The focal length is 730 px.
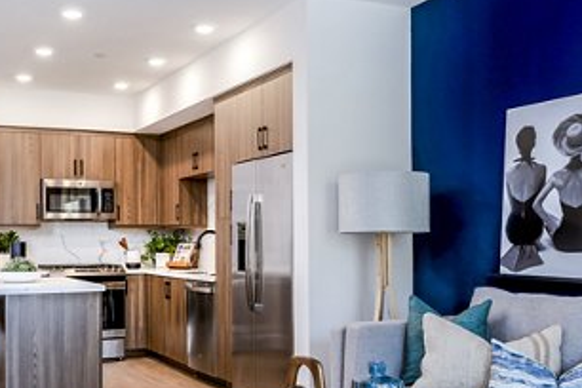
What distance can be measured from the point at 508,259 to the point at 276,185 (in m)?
1.51

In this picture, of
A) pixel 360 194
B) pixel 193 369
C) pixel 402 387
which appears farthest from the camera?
pixel 193 369

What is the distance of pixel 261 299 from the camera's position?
193 inches

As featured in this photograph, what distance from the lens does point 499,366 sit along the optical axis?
309 cm

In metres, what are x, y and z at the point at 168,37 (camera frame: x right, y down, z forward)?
(-0.90, -1.14, 5.32)

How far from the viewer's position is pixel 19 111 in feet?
22.3

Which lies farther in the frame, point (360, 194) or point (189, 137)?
point (189, 137)

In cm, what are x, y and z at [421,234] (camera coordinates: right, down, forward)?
(83, 27, 477)

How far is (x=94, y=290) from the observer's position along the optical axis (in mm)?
4414

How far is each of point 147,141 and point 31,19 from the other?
2.76m

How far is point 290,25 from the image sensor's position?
470cm

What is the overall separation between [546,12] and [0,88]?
485 cm

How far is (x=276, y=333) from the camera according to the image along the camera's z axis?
4.69 metres

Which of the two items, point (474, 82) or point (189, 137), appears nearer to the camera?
point (474, 82)

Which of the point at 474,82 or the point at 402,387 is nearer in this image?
the point at 402,387

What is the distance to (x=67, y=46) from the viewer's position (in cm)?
545

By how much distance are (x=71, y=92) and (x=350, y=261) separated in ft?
12.5

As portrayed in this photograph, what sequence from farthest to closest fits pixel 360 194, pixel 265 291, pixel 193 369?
pixel 193 369 → pixel 265 291 → pixel 360 194

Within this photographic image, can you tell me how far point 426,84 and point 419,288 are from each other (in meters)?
1.29

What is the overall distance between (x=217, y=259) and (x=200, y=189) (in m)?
1.68

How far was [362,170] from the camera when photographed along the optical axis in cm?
466

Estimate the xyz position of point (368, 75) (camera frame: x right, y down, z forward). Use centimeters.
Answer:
(47, -74, 472)

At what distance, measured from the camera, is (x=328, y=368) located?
4.25 meters
